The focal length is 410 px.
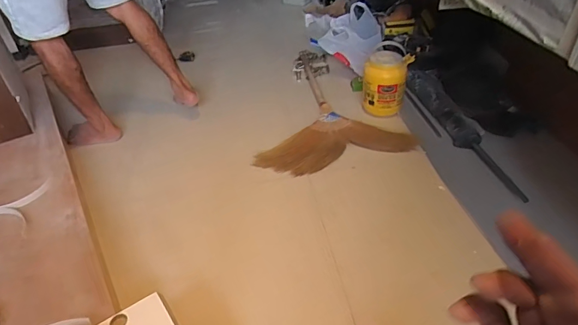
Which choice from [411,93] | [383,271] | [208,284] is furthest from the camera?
[411,93]

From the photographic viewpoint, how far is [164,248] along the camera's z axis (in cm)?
118.8

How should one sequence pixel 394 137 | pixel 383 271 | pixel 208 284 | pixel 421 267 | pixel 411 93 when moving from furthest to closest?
pixel 411 93 > pixel 394 137 > pixel 208 284 > pixel 383 271 > pixel 421 267

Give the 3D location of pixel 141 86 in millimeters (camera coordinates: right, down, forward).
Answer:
(-628, -321, 1731)

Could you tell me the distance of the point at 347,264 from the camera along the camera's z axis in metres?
1.047

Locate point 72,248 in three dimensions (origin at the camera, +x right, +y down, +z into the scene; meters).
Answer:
(-0.525, 0.210, 0.988)

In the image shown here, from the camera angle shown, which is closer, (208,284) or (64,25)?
(208,284)

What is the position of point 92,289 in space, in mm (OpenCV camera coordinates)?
(-426, 276, 882)

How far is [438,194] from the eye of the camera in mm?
1169

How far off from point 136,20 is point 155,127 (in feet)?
1.359

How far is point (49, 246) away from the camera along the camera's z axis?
39.43 inches

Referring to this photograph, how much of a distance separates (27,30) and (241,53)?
47.91 inches

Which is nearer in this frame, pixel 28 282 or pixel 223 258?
pixel 28 282

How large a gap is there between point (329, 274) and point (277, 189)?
34.2 centimetres

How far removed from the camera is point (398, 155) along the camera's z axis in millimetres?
1331

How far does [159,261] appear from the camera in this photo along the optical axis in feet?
3.818

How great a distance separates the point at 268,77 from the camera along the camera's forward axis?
1955 millimetres

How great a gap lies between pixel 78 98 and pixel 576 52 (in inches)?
54.58

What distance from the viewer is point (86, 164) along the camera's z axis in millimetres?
1474

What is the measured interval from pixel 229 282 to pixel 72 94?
0.835 m

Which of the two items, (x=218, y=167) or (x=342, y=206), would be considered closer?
(x=342, y=206)

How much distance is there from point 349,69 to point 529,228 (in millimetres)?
1589

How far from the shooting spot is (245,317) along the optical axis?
3.354 ft
